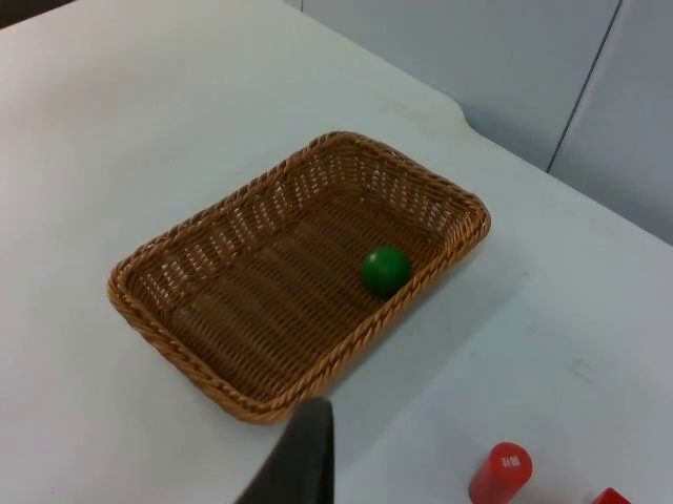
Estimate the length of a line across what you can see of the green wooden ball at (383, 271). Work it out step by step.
Physical size ~ 4.3 cm
Opposite edges: (367, 288), (402, 253)
Apparent size = sqrt((402 - 367)**2 + (288 - 253)**2) = 49 px
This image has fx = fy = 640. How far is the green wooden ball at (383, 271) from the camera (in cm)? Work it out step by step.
Depth = focal length * physical size / apparent size = 640 * 4.3 / 49 = 56.2 cm
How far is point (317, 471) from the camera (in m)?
0.085
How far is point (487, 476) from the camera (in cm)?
43.6
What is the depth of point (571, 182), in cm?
74.6
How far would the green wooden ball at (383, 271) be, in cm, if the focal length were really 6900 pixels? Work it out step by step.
Depth = focal length * physical size / apparent size = 6900 * 4.3 / 49 = 605.5 cm
